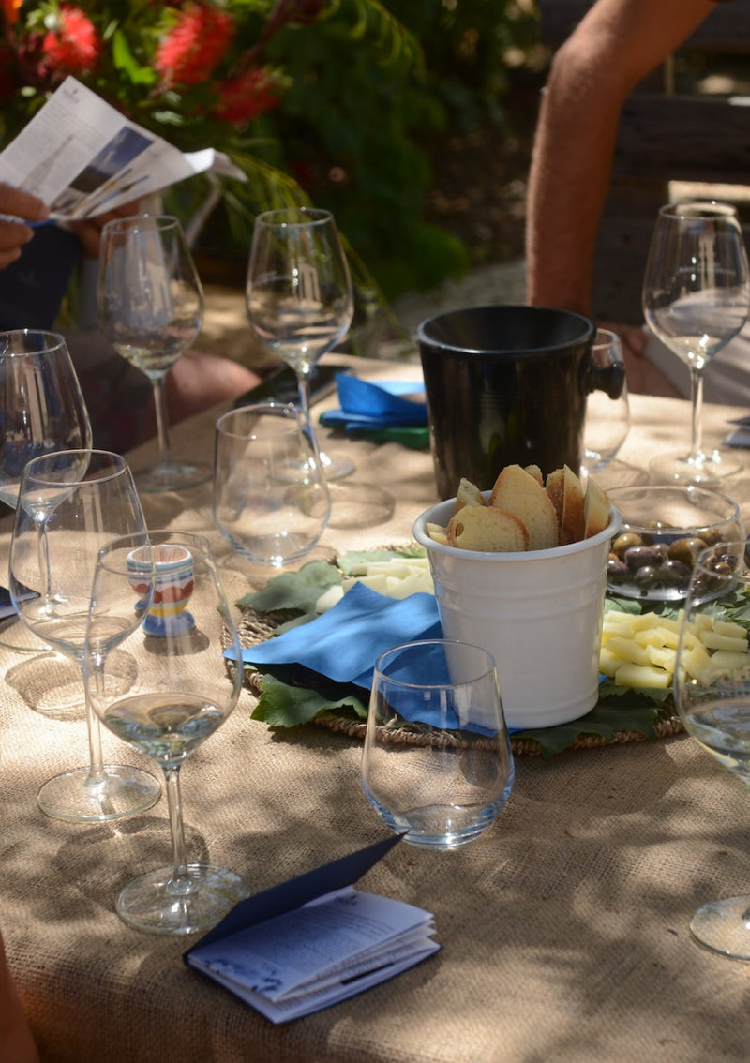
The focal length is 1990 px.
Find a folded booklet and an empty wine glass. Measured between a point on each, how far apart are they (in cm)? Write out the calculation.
Folded booklet: at (314, 940), depth ≈ 99.5 cm
Empty wine glass: at (164, 700), depth ≈ 102.4 cm
Offset in the image plane ≈ 14.1 cm
Depth offset = 102.4 − 99.5 = 2.9 cm
Straight-line distance = √(offset in the image plane² + depth offset²) = √(14.1² + 2.9²) = 14.4 cm
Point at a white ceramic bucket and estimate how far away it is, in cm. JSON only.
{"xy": [527, 618], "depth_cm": 115.8}
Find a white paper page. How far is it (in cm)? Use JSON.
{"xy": [312, 943], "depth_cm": 99.3}
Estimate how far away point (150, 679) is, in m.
1.020
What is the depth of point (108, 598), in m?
1.032
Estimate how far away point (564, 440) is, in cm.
143.0
